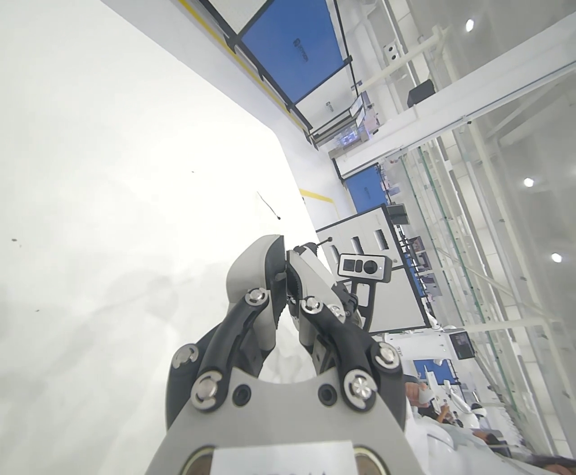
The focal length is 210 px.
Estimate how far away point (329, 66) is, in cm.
245.7
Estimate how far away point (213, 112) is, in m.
0.397
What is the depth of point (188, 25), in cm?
158.7
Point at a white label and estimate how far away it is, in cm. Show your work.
Position in the image: (318, 457)
Opposite edges: (213, 457), (353, 457)
Apparent size = 353 - 213 = 140 px
True size ≈ 3.4 cm
Depth = focal length · true size / apparent size = 210 · 3.4 / 140 = 5.1 cm
